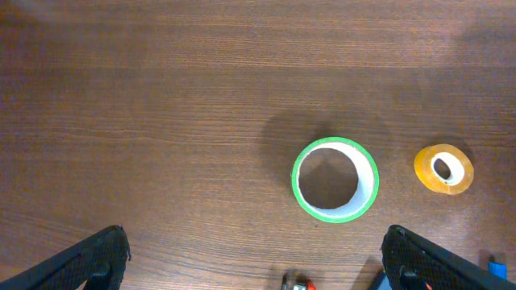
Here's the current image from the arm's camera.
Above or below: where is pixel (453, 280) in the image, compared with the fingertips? In the image, pixel (453, 280) is below the fingertips.
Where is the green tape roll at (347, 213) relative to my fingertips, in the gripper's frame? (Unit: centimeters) Go 9.3 cm right, 11.2 cm down and 14.4 cm forward.
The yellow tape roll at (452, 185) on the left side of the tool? Nope
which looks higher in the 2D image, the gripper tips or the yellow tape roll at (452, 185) The yellow tape roll at (452, 185) is higher in the 2D image.
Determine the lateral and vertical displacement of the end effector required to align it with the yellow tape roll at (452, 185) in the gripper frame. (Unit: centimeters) Move 21.8 cm right and 9.6 cm down.
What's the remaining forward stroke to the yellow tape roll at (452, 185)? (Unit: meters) 0.171 m ahead.
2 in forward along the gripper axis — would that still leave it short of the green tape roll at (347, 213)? Yep
